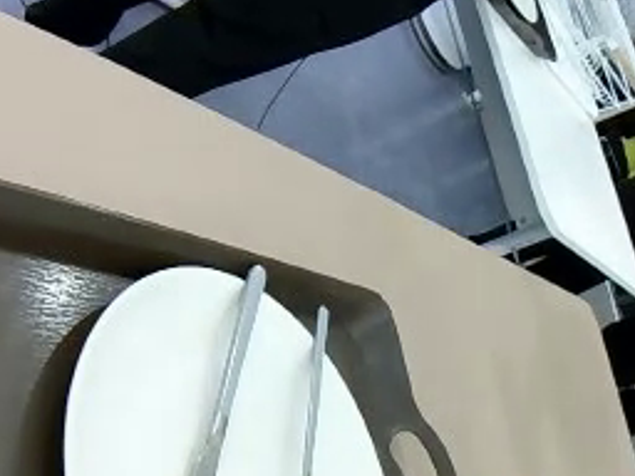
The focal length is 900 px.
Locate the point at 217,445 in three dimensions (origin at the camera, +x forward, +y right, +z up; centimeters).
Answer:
(44.5, -5.2, -10.3)

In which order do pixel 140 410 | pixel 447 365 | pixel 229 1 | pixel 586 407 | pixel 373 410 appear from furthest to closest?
1. pixel 229 1
2. pixel 586 407
3. pixel 447 365
4. pixel 373 410
5. pixel 140 410

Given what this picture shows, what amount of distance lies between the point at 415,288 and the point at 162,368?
0.364m

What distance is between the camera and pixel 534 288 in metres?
1.044

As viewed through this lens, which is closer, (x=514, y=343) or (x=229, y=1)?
(x=514, y=343)

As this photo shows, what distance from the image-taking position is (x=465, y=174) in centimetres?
339.8

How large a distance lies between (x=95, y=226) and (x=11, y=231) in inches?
1.76

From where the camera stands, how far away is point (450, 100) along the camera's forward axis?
3.575 meters

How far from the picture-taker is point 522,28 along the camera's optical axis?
1.517 metres

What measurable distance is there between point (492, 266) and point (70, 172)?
1.901 ft

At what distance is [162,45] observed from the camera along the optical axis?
1.357 meters

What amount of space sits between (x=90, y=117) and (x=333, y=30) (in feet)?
2.709

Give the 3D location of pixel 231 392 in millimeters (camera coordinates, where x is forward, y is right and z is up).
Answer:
(465, -45, -80)

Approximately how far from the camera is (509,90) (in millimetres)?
1332

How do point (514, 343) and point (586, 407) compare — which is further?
point (586, 407)

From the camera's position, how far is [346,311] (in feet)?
2.014

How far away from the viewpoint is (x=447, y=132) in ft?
11.153

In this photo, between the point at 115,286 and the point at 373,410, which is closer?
the point at 115,286

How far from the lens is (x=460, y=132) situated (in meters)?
3.546

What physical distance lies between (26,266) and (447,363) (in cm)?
44.0

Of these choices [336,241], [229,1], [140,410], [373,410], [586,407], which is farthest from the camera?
[229,1]

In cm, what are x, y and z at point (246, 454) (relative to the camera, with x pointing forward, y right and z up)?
(47.0, -3.9, -11.5)

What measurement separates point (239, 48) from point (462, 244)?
565 millimetres
